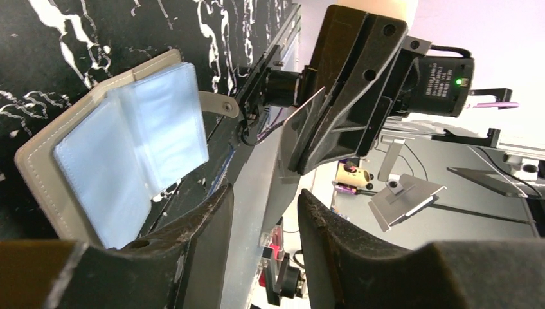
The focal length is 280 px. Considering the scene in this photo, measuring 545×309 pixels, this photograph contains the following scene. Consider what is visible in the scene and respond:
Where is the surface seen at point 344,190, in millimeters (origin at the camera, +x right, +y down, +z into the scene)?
(847, 372, 3070)

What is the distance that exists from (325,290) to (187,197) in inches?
10.22

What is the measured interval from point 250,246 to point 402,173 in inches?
27.59

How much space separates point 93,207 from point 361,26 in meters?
0.203

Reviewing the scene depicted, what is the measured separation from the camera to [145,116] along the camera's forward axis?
0.199 meters

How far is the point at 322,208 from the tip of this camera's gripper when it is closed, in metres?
0.047

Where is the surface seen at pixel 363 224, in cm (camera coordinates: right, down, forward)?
(99.5, 69.6, 287.4)

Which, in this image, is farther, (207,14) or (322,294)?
(207,14)

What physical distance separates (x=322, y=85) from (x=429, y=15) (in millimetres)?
558

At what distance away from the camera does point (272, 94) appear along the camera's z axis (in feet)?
1.534

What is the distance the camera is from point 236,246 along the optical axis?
51.4cm

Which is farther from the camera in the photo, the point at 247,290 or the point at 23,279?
the point at 247,290

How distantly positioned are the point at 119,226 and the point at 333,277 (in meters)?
0.158

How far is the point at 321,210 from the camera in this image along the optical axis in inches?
4.17

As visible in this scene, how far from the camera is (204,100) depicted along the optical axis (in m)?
0.270

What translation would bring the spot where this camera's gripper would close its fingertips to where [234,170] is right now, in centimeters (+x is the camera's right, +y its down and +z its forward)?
(-4.8, 0.3, 27.6)

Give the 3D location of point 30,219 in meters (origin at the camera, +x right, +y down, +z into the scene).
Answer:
(-0.124, 0.032, 0.143)

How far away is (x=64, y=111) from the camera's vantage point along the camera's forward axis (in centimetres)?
15.2

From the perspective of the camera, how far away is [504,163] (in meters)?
0.754

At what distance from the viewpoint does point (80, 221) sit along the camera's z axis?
0.153 meters

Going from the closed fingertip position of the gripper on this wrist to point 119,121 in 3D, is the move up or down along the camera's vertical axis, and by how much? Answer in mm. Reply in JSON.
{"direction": "up", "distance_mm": 40}

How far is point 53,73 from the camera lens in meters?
0.142

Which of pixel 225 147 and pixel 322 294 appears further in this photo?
pixel 225 147

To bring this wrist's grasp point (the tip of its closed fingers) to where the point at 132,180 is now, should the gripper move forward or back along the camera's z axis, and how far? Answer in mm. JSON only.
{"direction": "forward", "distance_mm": 39}

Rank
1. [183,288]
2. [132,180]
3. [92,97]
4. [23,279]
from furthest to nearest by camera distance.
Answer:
[132,180] > [92,97] > [183,288] > [23,279]

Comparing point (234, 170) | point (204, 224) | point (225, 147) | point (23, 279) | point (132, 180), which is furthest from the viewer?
point (234, 170)

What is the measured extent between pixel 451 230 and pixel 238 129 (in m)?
3.335
